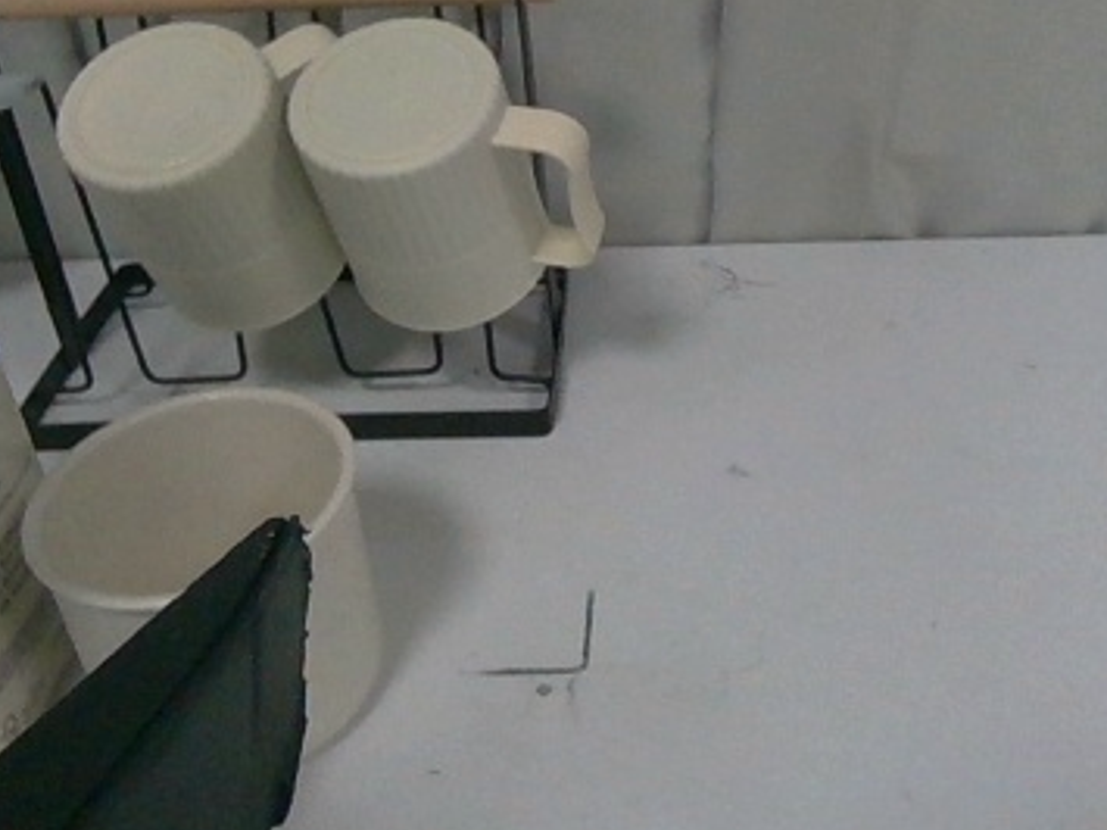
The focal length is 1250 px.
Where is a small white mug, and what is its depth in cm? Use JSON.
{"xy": [173, 138], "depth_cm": 42.0}
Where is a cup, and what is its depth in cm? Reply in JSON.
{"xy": [416, 145], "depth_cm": 41.9}
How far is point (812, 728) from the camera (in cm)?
39.2
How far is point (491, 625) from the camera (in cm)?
43.0
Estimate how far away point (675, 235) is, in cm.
64.4
